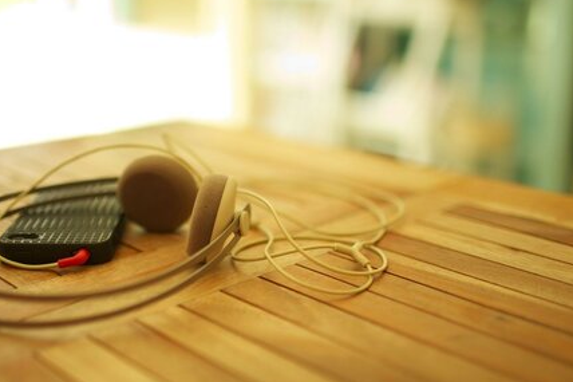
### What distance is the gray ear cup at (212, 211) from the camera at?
67.6 centimetres

